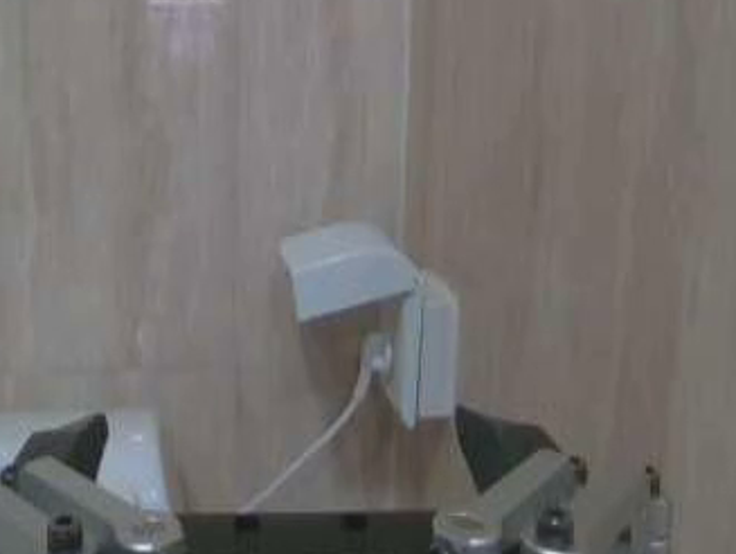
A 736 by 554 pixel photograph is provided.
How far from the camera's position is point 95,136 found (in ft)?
2.264

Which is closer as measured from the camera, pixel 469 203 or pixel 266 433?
pixel 469 203

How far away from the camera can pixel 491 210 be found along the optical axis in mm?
599

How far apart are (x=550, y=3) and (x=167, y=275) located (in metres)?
0.420

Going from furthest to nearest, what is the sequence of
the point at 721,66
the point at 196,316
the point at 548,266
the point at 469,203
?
the point at 196,316 > the point at 469,203 > the point at 548,266 > the point at 721,66

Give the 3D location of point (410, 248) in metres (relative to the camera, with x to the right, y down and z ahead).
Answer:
(0.041, -0.023, 0.765)

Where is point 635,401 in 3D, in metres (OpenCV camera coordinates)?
(0.148, 0.052, 0.441)

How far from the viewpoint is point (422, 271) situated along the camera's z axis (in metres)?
0.731

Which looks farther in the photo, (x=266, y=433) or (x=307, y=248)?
(x=266, y=433)

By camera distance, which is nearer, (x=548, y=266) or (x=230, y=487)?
(x=548, y=266)

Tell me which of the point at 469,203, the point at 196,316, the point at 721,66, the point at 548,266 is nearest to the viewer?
the point at 721,66

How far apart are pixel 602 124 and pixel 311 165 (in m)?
0.350

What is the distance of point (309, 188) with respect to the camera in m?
0.754

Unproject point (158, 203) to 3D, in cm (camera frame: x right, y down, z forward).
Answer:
(-21.4, -5.6, 71.7)

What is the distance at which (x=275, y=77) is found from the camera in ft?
2.389

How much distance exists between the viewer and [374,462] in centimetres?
80.3

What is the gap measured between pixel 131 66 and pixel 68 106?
70 millimetres

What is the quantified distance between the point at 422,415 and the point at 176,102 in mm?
328

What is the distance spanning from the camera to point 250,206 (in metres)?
0.741

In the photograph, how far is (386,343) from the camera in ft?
2.234

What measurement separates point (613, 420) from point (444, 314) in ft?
0.686

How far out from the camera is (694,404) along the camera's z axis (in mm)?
396

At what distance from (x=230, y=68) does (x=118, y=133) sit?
12.4cm
